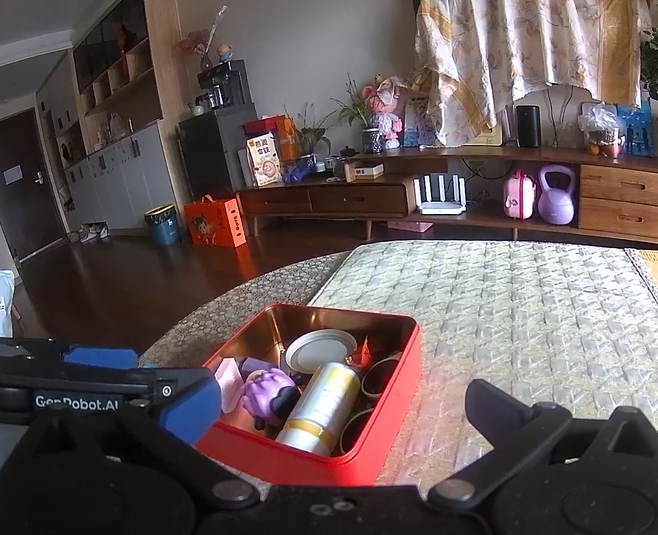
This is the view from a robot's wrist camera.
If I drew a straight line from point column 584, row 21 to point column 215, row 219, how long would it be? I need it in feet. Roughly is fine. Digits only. 8
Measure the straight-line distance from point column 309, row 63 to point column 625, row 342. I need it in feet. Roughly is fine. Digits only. 7
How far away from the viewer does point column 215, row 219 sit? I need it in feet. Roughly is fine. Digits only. 8
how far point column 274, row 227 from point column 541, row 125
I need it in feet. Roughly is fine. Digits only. 6
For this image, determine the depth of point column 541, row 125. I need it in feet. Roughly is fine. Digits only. 5
